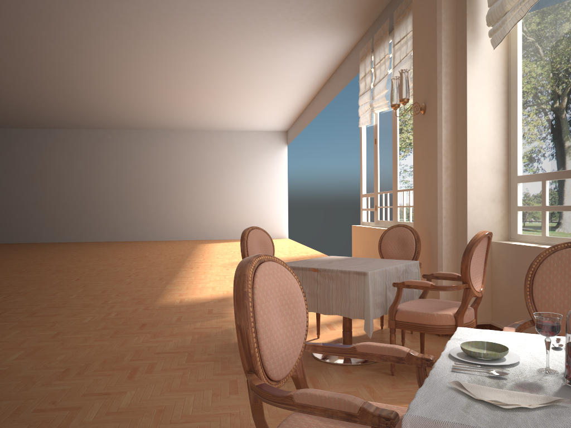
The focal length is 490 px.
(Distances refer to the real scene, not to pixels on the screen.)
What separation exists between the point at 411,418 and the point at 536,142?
3.27 m

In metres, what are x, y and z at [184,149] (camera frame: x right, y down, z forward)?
(-3.65, -2.58, 17.95)

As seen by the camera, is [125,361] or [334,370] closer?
[334,370]

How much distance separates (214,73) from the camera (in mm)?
10591

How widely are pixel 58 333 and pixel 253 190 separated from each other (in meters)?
14.1

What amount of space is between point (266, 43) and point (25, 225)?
1274 centimetres

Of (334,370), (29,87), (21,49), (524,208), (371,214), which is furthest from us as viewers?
(29,87)

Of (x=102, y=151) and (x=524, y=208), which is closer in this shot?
(x=524, y=208)

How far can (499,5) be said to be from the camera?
3.66 metres

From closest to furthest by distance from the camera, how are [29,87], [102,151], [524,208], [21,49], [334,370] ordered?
1. [334,370]
2. [524,208]
3. [21,49]
4. [29,87]
5. [102,151]

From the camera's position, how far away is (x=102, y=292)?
651 cm

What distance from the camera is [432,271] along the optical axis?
4.24 meters

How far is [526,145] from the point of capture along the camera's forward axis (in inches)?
147

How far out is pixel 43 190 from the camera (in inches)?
684

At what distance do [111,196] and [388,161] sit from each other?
521 inches

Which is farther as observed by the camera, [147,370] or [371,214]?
[371,214]

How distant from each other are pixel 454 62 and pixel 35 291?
591 centimetres

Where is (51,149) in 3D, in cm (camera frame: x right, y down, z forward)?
(-823, -248, 1740)

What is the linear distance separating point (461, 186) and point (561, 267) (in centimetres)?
217

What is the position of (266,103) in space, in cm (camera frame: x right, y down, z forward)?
(-52, -321, 1365)

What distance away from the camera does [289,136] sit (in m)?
17.8

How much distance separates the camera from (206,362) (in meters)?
3.48

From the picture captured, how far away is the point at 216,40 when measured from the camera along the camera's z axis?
852cm
